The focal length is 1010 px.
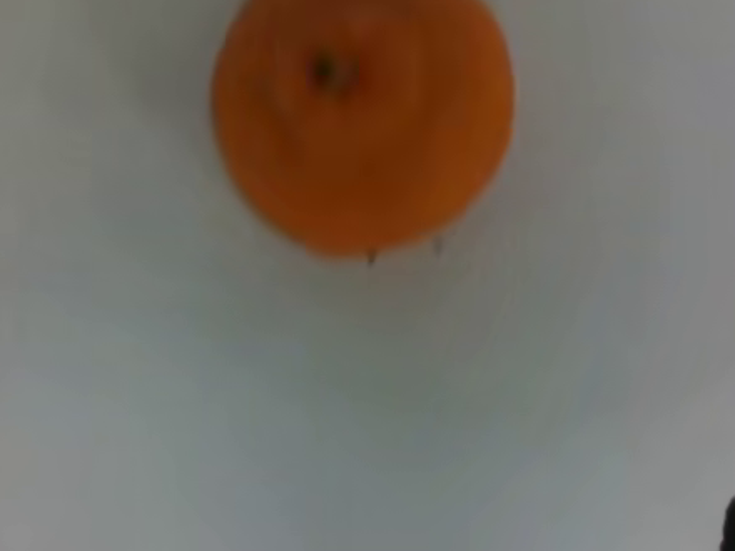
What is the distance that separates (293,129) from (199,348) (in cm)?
9.3

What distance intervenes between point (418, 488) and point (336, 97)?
0.130m

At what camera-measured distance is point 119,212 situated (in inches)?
12.81

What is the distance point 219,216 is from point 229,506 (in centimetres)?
9.3

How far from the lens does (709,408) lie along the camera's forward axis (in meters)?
0.318

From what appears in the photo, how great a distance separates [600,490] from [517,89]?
127mm

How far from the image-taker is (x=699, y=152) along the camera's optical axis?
12.78 inches

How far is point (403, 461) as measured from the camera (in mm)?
318

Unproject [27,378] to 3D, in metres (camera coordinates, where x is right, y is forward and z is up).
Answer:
(-0.109, 0.321, -0.033)

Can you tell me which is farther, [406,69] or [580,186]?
[580,186]

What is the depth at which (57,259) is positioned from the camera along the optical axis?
324 mm

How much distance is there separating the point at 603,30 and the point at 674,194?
0.183 feet

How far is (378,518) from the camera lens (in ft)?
1.039

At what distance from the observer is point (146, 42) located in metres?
0.330

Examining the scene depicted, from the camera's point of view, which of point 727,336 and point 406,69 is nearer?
point 406,69

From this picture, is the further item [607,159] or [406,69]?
[607,159]

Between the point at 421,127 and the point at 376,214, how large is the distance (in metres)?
0.026

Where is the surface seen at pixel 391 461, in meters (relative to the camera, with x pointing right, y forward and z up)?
(0.008, 0.318, -0.058)

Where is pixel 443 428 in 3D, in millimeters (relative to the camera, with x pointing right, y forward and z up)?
(24, 318, -48)

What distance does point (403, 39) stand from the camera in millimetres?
258

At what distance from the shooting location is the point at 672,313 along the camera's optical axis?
320mm
